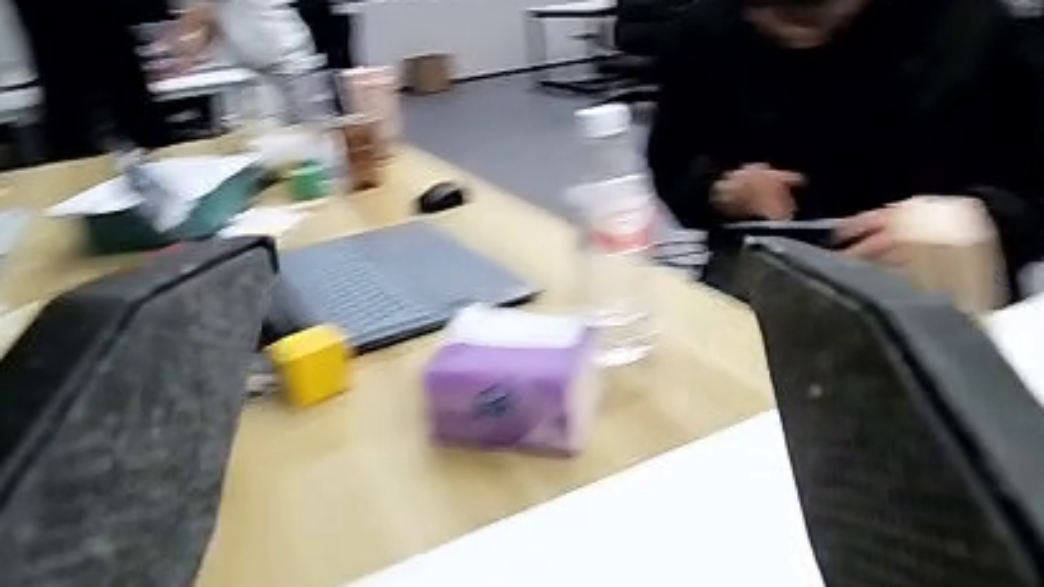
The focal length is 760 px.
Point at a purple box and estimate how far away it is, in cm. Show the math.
Position in the image: (496, 395)
Edge pixels: (506, 449), (515, 343)
Size in the image = √((515 − 506)² + (449 − 343)²) = 106 px
Actual size ≈ 7.5 cm
Depth = focal length × actual size / size in the image = 760 × 7.5 / 106 = 53.8 cm
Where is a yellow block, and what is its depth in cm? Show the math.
Position in the image: (308, 357)
Edge pixels: (301, 331), (327, 397)
Size in the image = √((327 − 301)² + (397 − 331)²) = 71 px
Actual size ≈ 5.9 cm
Depth = focal length × actual size / size in the image = 760 × 5.9 / 71 = 63.2 cm
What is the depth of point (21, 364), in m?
0.064
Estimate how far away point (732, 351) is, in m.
0.655
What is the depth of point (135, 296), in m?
0.070
